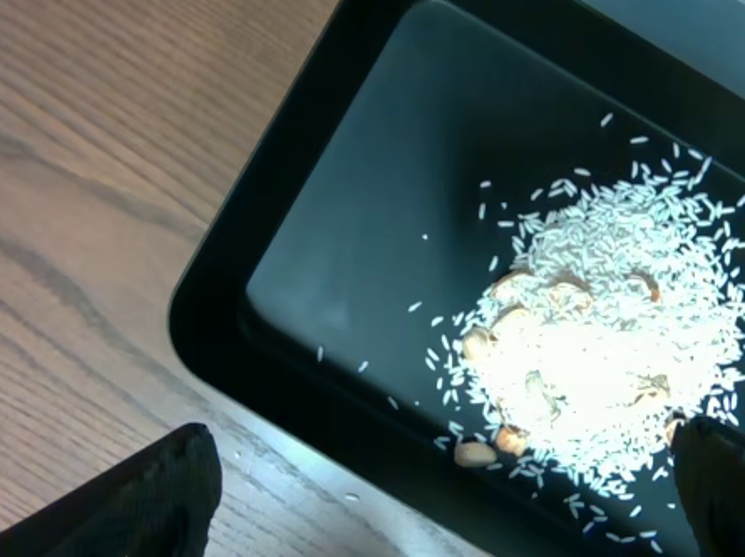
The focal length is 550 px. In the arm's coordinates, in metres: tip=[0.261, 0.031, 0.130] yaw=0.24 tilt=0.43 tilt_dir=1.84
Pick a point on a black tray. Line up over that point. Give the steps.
Black tray: pixel (467, 72)
Spot straight below the gripper: (443, 328)
Error right in the image ≈ 0.009 m
Error up in the image ≈ 0.109 m
Image right, in the arm's axes = (cos(yaw), sin(yaw)) = (cos(0.24), sin(0.24)) = (0.971, 0.238)
Image up, in the arm's axes = (-sin(yaw), cos(yaw)) = (-0.238, 0.971)
Move = error right × image right + error up × image up = 0.009 × (0.971, 0.238) + 0.109 × (-0.238, 0.971) = (-0.017, 0.108) m
Target = tip + move = (0.261, 0.031) + (-0.017, 0.108) = (0.244, 0.139) m
Distance to move = √((-0.017)² + 0.108²) = 0.109 m
Lined up already (within 0.02 m)? 0.109 ≥ 0.02, so no
